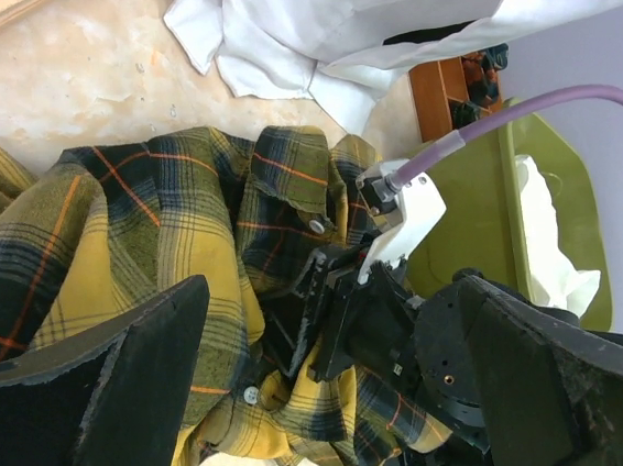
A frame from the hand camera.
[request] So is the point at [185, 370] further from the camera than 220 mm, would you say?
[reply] Nope
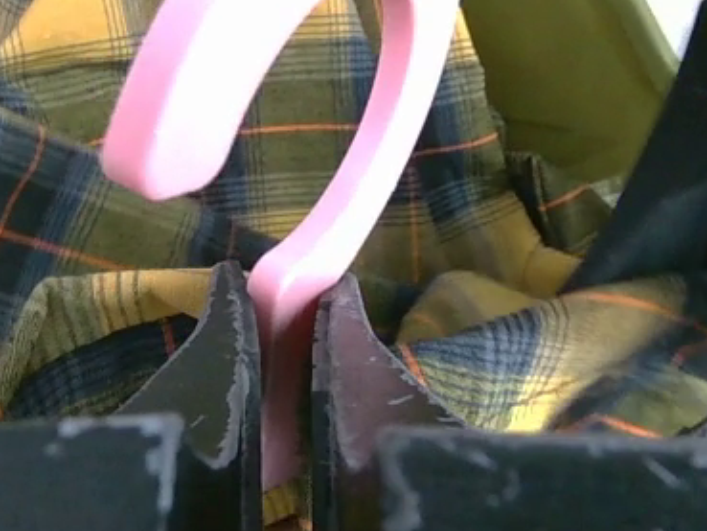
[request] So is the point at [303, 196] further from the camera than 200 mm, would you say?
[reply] Yep
